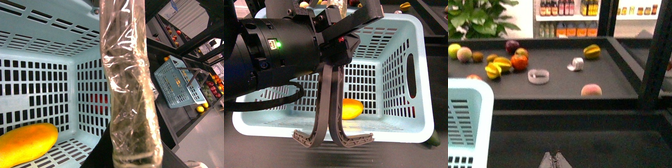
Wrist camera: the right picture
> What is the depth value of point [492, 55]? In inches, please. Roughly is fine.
51 in
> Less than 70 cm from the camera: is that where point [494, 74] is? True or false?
false
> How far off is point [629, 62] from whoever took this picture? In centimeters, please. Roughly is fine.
124 cm
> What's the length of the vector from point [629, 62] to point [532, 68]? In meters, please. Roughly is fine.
0.47 m
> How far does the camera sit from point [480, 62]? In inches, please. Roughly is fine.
53 in
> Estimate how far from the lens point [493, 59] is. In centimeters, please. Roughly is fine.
129 cm
